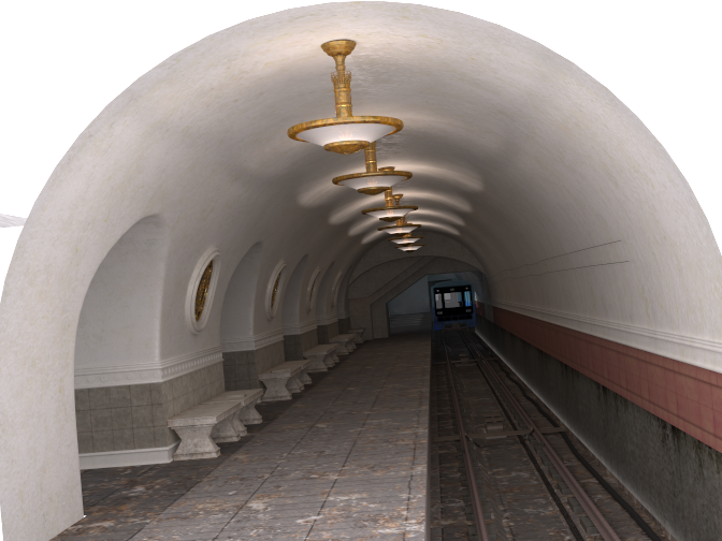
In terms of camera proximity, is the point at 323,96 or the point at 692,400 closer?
the point at 692,400

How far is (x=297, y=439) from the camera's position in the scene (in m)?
12.5

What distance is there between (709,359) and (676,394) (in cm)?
135

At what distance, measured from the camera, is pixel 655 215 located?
8225mm

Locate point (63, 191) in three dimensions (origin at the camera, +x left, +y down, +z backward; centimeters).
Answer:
(234, -62, -766)

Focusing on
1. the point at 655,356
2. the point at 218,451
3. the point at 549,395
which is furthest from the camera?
the point at 549,395

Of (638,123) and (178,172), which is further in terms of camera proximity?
(178,172)

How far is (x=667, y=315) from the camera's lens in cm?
895

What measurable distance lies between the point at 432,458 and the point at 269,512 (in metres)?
7.89

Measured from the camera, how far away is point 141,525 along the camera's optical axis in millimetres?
8279

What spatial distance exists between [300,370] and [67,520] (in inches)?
413

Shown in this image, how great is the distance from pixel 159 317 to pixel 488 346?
32.1 meters

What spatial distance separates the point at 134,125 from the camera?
314 inches

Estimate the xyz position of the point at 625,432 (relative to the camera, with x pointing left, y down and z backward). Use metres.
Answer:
(-3.43, 2.09, -12.14)

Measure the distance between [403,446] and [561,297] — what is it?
6.14 metres

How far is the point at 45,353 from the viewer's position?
27.0 feet

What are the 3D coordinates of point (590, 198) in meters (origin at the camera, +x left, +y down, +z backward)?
(-2.52, -0.80, -10.39)

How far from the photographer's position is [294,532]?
7.50 m

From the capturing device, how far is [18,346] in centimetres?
769

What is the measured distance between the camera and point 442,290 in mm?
47877

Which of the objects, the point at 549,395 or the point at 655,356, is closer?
the point at 655,356

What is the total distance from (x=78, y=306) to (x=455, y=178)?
31.4 ft

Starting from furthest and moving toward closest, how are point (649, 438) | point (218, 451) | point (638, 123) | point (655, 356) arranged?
point (218, 451) → point (649, 438) → point (655, 356) → point (638, 123)
